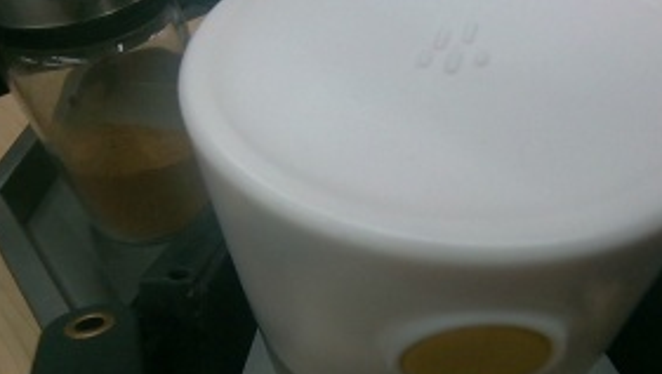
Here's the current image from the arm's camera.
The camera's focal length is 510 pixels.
**Question:** Estimate the distance between the camera and the point at (x=93, y=36).
**Answer:** That's 14.5 centimeters.

**Question:** In this image, which is closer: the point at (x=17, y=257) or the point at (x=81, y=50)?
**Answer:** That's the point at (x=81, y=50).

**Question:** Determine the distance from the point at (x=159, y=19) to the point at (x=93, y=36).
**Answer:** Best guess: 1.9 centimeters.

